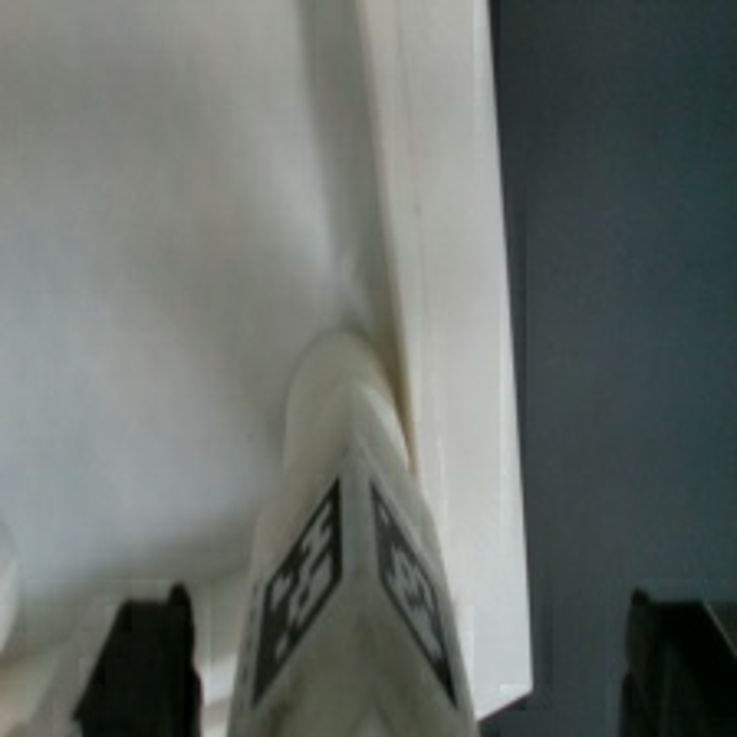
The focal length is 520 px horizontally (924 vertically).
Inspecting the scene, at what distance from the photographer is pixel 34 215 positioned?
14.4cm

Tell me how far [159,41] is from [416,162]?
72 mm

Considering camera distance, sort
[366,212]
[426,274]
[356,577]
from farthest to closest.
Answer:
[366,212]
[426,274]
[356,577]

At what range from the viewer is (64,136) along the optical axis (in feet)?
0.463

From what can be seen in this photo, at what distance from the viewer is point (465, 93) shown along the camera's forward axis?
123 mm

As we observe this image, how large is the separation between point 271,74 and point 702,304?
14.4 cm

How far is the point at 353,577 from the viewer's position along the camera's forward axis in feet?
0.270

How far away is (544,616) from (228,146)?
0.139 m

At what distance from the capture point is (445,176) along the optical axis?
0.415 feet

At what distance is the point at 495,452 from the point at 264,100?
0.275 feet

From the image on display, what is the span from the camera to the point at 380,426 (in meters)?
0.128

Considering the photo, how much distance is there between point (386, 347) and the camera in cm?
16.1

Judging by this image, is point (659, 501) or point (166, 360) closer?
point (166, 360)

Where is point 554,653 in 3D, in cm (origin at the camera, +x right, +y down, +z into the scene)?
(6.5, 5.9, 18.9)

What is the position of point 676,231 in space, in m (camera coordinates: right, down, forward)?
(0.097, -0.024, 0.167)

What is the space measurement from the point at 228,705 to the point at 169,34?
0.105m

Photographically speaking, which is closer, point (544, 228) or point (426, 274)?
point (426, 274)

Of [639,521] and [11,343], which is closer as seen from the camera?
[11,343]

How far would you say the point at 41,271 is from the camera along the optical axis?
0.480 ft

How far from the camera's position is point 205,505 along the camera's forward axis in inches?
6.44

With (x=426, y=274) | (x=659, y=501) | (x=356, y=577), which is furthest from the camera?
(x=659, y=501)

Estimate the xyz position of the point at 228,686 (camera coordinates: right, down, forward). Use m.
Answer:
(-0.041, 0.051, 0.147)

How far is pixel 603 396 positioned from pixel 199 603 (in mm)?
137
